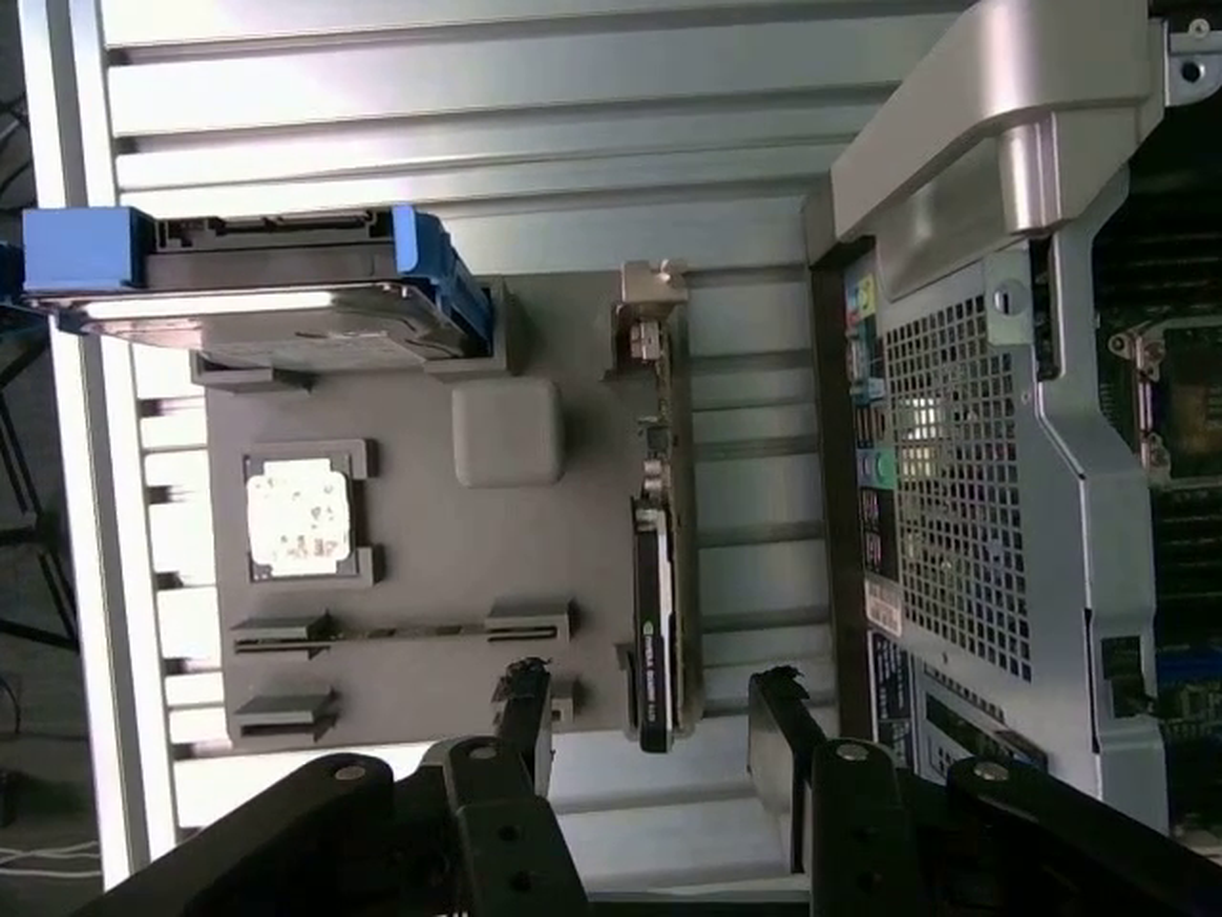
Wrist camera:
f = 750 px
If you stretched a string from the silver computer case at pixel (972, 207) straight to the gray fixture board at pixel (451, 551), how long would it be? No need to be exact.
24 cm
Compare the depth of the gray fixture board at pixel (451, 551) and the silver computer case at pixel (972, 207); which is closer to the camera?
The silver computer case
